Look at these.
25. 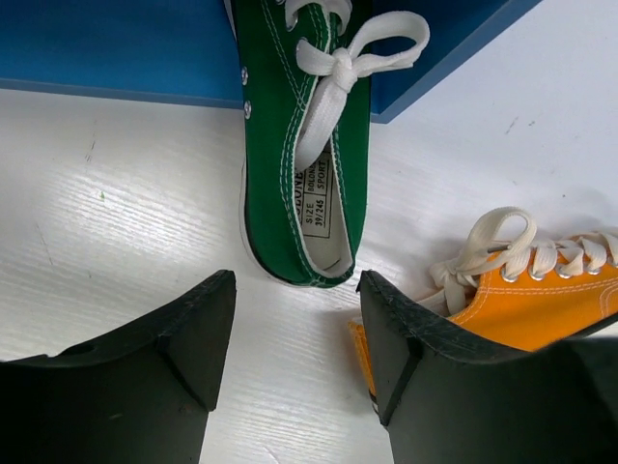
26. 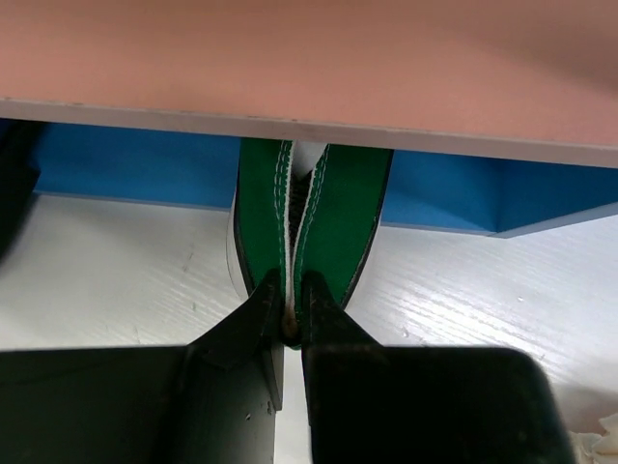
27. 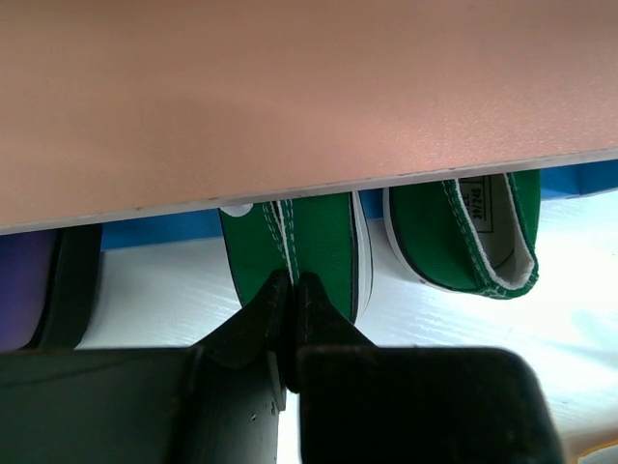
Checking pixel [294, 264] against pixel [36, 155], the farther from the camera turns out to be pixel [294, 264].
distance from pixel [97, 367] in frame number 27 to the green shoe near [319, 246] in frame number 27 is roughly 12 centimetres
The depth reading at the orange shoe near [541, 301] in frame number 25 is 21 centimetres.
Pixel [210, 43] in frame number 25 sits 22 centimetres from the camera.
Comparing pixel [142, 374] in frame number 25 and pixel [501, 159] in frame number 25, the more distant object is pixel [501, 159] in frame number 25.
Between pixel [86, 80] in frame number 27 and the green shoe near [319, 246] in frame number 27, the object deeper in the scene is the green shoe near [319, 246] in frame number 27.
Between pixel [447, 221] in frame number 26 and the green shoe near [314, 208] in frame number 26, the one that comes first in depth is the green shoe near [314, 208] in frame number 26.
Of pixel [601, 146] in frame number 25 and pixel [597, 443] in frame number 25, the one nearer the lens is pixel [597, 443] in frame number 25.
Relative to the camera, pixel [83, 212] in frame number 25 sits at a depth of 21 centimetres.
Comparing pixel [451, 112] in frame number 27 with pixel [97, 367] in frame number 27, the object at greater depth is pixel [451, 112] in frame number 27.
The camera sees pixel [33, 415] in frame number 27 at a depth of 3 centimetres.
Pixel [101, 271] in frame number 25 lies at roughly 21 centimetres from the camera.
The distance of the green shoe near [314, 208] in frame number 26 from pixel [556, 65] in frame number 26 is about 8 centimetres.
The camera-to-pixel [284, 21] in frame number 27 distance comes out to 8 centimetres.
